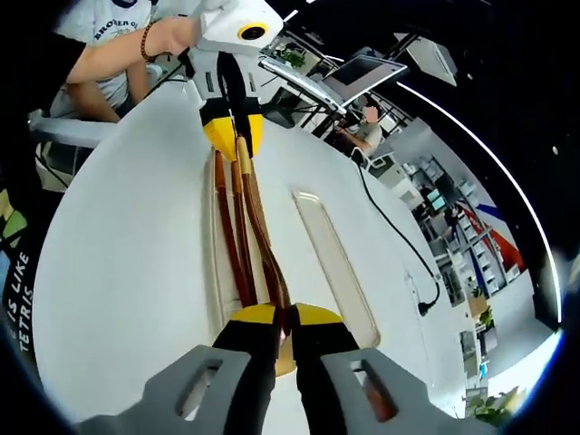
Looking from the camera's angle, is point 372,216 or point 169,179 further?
point 372,216

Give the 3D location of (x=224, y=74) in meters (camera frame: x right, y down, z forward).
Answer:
(-0.073, -0.165, 0.168)

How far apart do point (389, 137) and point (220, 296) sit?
5.764m

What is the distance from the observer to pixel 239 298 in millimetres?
140

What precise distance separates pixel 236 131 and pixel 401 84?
17.670 ft

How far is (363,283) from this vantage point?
25.4 centimetres

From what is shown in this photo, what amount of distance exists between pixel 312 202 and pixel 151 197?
22.2cm

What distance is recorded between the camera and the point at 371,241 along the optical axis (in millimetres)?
350

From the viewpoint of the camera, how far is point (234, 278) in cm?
14.8

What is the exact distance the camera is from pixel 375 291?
0.261m

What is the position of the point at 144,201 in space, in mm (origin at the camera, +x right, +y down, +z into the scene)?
(-124, -13, 132)

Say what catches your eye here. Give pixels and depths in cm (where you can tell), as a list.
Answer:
- black cable (399, 233)
- pale beige cutlery case tray (217, 290): 13.4 cm

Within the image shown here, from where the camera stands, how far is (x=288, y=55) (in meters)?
2.176

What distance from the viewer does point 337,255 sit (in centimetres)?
25.4

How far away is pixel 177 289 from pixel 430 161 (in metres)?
5.406

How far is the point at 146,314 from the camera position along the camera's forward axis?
0.291ft

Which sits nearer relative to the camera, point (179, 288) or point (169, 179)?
point (179, 288)
